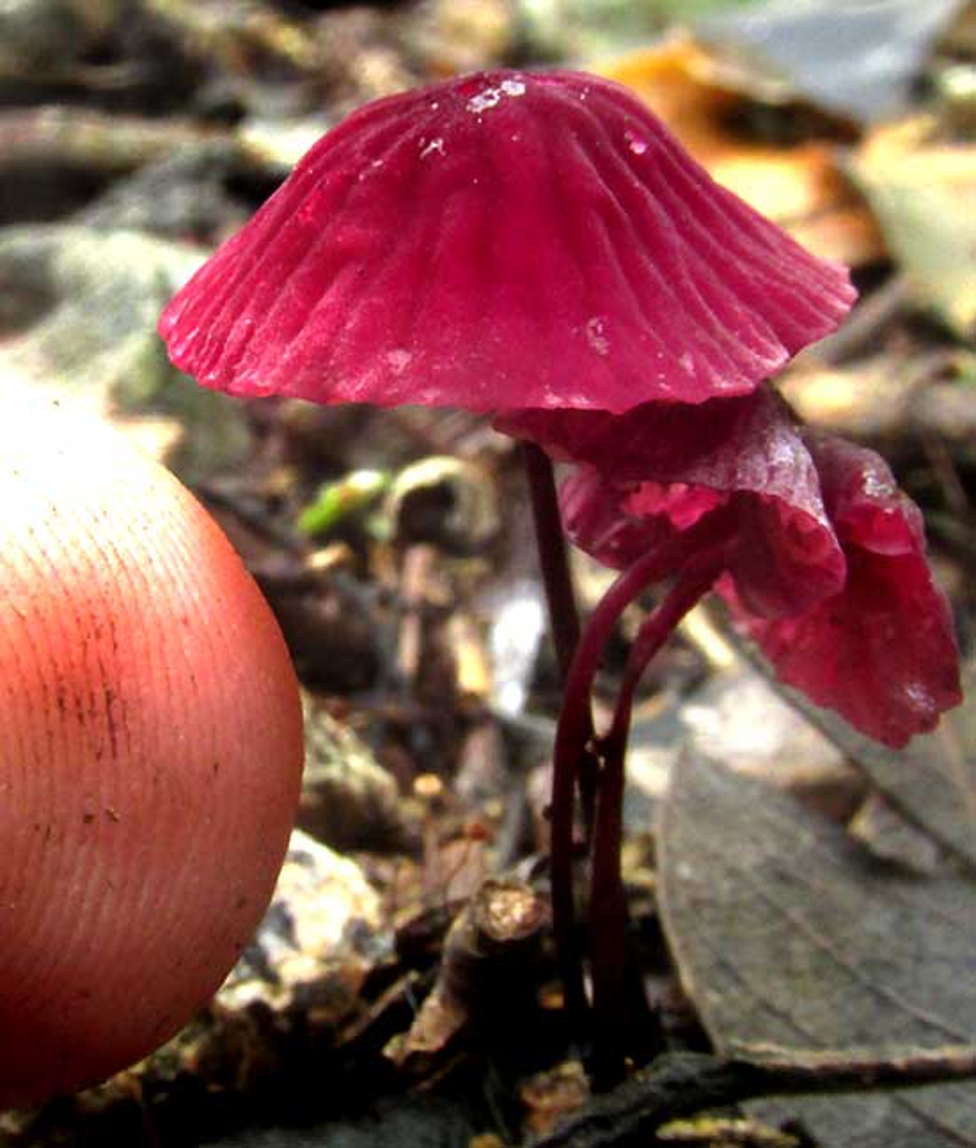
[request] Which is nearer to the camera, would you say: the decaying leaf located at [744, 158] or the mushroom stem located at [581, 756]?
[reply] The mushroom stem.
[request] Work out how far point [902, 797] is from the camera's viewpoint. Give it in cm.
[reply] 6.3 centimetres.
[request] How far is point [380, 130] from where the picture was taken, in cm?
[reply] 4.8 centimetres.
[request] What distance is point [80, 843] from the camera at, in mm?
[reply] 46 millimetres.
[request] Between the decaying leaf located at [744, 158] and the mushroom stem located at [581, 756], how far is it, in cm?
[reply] 6.6 centimetres.
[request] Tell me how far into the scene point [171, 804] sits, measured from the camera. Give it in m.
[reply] 0.047 metres.
